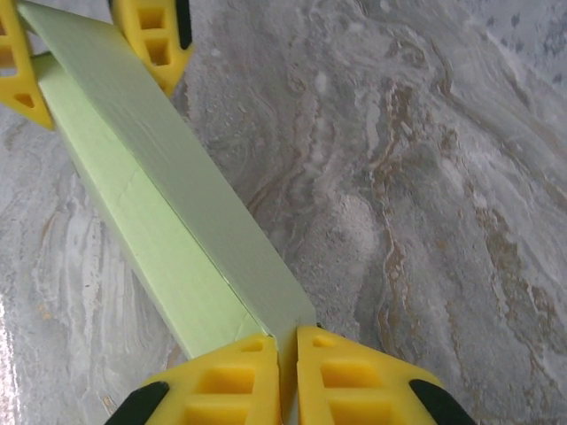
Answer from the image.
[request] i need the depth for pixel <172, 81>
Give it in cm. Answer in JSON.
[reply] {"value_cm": 15.6}
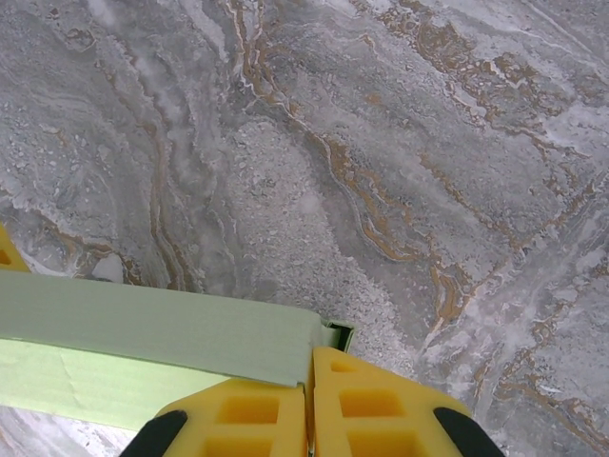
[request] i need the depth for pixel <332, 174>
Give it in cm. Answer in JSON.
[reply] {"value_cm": 21.9}
